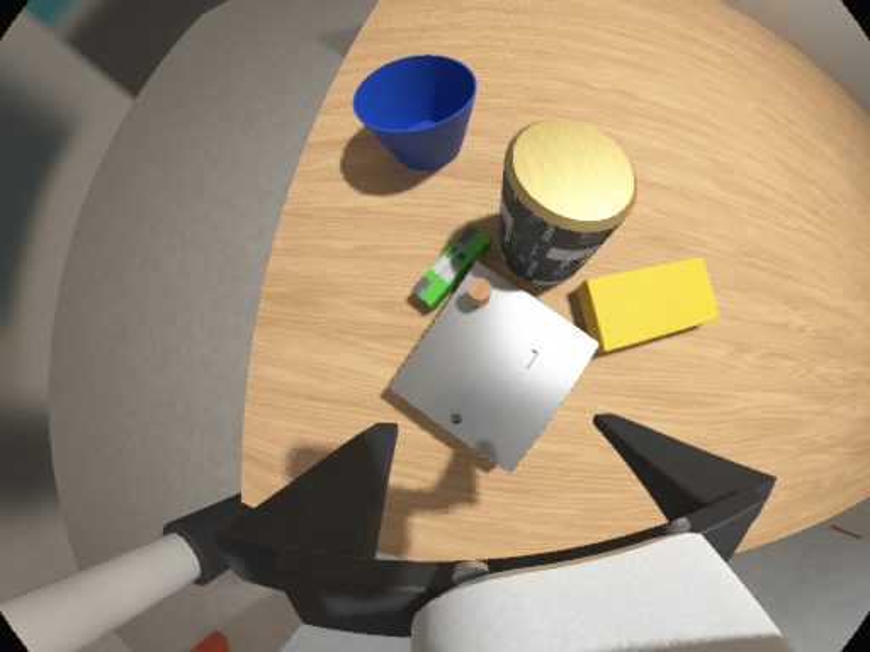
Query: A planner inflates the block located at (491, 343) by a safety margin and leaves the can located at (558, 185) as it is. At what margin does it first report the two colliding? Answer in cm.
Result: 1.6
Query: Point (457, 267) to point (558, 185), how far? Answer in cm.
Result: 10.7
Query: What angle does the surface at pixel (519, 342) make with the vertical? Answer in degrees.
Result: 90
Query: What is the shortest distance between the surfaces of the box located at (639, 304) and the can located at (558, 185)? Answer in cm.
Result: 0.9
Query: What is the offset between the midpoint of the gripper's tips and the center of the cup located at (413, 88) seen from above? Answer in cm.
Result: 23.3
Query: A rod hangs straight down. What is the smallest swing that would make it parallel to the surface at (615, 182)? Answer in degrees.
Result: 90
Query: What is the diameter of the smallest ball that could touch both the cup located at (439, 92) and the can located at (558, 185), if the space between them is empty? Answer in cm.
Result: 5.8
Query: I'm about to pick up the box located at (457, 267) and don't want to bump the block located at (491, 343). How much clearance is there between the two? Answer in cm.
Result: 0.7
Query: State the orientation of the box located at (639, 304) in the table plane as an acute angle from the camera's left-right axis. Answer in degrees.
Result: 11
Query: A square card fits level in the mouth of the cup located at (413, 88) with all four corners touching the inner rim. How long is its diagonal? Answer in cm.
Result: 9.5
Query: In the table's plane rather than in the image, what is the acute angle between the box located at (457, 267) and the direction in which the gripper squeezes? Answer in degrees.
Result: 48
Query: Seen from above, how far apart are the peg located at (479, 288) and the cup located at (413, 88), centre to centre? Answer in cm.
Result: 16.6
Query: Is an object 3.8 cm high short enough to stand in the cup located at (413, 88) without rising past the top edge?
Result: Yes.
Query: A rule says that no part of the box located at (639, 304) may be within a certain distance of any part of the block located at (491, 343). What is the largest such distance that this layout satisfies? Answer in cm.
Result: 0.7
